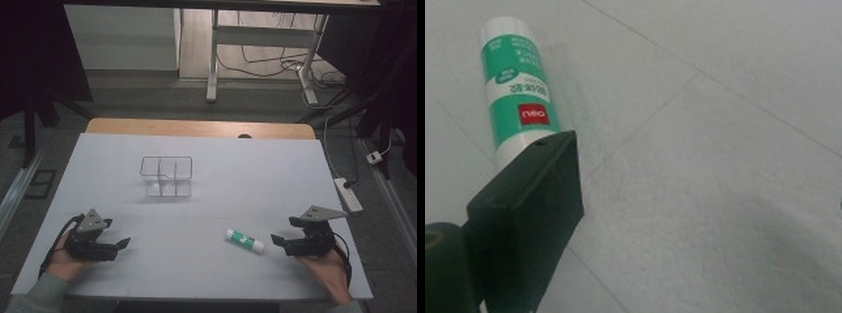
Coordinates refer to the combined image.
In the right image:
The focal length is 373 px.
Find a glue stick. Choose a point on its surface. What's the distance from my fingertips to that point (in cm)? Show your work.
Where the fingertips would meet: pixel (708, 154), depth ≈ 11.2 cm
Glue stick: pixel (513, 91), depth ≈ 14.4 cm
Ahead = object depth − fingertip depth = 14.4 − 11.2 = 3.2 cm
Right of the fingertips ≈ -7.3 cm
Down from the fingertips ≈ -2.3 cm
Total distance = √(ahead² + right² + down²) = √(3.2² + (-7.3)² + (-2.3)²) = 8.3 cm
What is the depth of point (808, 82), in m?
0.16
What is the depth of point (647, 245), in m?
0.13
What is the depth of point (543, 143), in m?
0.09
